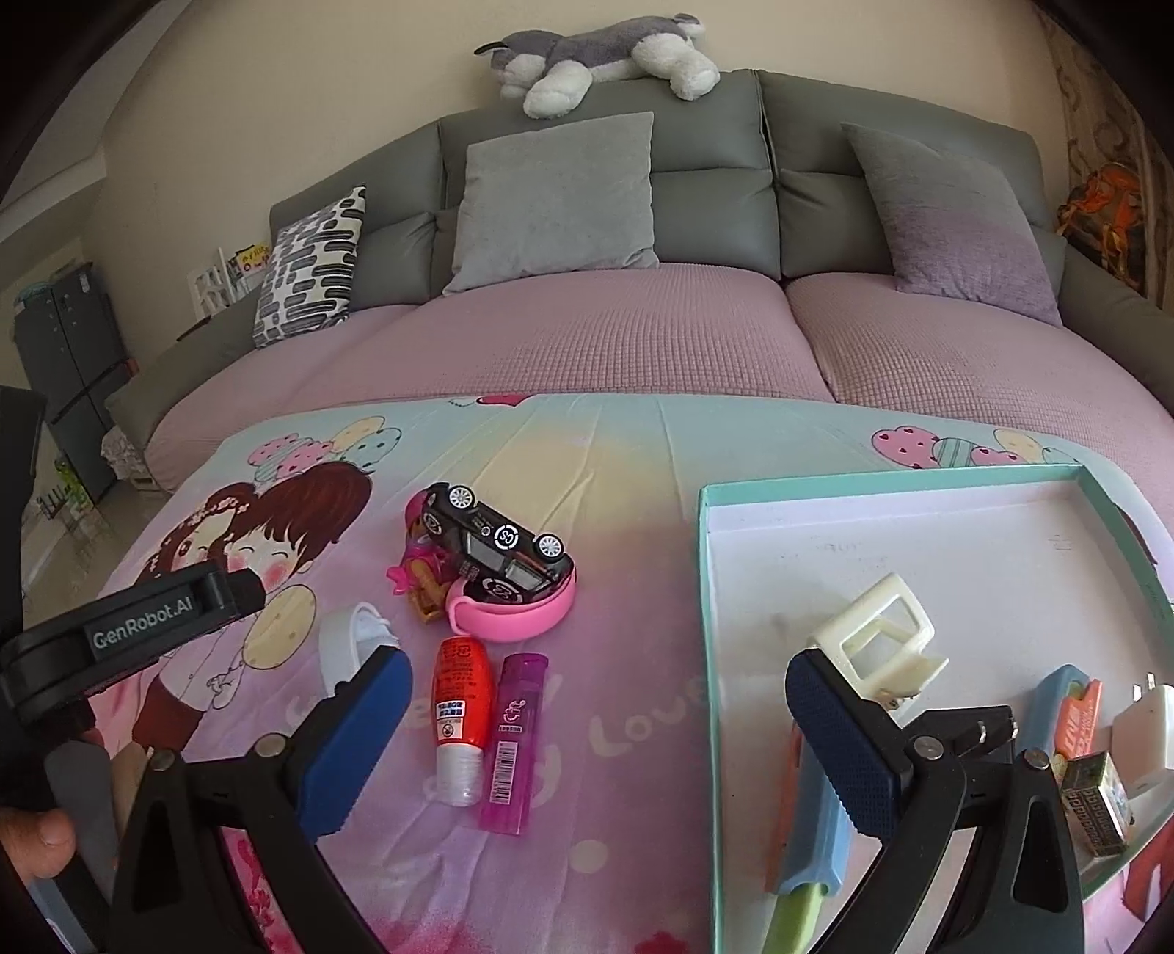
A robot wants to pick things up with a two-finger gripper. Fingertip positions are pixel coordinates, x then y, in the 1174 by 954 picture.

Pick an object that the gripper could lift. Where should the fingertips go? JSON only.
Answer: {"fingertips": [[440, 605], [498, 503]]}

